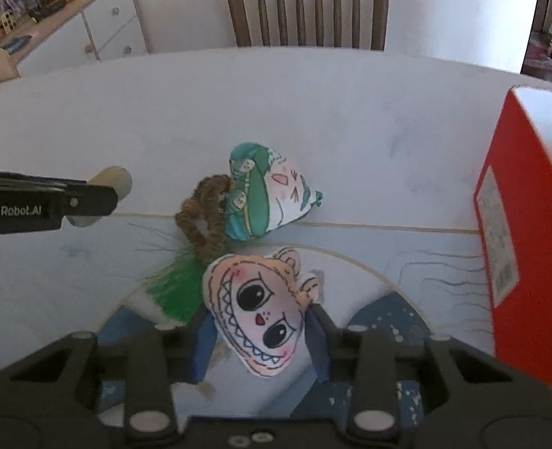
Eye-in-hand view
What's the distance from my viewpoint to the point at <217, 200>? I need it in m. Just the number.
0.252
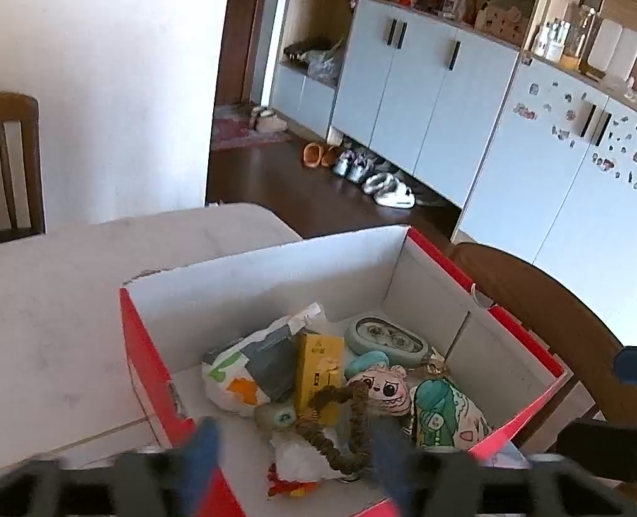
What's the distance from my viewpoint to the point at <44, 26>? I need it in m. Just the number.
0.896
